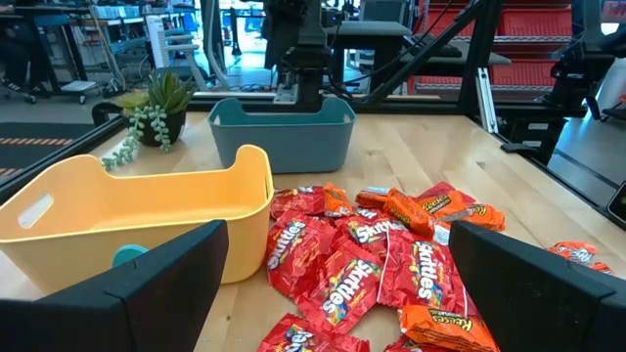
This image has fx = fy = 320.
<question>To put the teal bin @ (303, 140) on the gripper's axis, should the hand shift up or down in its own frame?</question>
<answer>Down.</answer>
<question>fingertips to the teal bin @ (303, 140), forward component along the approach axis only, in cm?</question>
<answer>About 32.1 cm.</answer>
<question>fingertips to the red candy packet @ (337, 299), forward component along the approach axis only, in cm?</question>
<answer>About 10.9 cm.</answer>
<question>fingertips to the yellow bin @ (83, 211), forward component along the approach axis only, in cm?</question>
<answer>About 19.4 cm.</answer>
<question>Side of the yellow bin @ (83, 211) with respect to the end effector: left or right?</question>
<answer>Left.</answer>
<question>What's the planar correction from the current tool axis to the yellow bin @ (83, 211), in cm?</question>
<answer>24.9 cm left, 8.5 cm down.</answer>
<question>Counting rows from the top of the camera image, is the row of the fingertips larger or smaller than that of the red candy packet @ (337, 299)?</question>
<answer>Smaller.</answer>
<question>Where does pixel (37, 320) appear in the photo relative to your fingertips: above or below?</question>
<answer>Below.</answer>
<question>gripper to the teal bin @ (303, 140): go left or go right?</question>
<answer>Left.</answer>
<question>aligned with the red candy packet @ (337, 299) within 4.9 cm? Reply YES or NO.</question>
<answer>NO.</answer>
